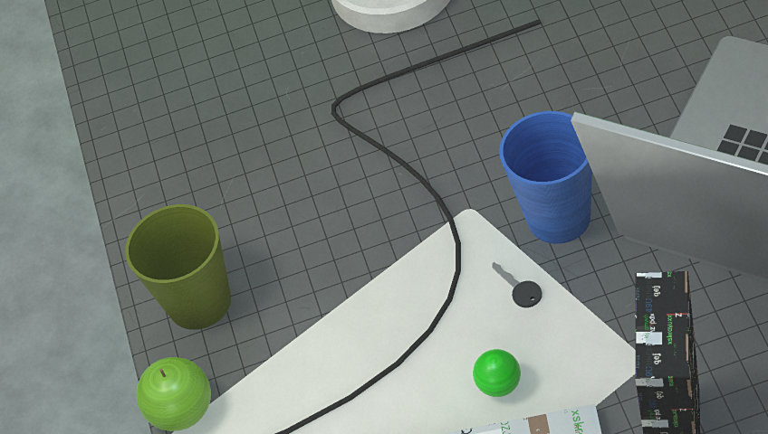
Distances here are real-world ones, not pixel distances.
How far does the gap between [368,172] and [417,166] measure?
0.153 feet

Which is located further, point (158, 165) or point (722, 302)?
point (158, 165)

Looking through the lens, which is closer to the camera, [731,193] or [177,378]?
[731,193]

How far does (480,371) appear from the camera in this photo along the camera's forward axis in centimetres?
154.8

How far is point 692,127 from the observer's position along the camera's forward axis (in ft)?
5.535

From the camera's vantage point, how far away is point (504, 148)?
63.07 inches

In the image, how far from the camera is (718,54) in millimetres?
1732

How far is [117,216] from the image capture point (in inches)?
69.46

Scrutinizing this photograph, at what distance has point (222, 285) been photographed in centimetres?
164.2

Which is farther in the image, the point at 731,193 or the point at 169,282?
the point at 169,282

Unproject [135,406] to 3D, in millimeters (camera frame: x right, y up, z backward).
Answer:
(-352, -268, -2659)

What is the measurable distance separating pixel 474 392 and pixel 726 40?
427mm

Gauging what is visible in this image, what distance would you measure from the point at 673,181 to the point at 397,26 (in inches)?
17.46

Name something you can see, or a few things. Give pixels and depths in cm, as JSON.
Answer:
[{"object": "key", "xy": [521, 288], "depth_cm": 162.7}]

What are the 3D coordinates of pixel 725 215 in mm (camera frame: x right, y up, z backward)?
(271, 1, -1491)

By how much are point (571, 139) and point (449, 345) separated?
207 millimetres

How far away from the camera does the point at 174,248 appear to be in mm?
1670

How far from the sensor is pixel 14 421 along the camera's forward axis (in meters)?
2.682
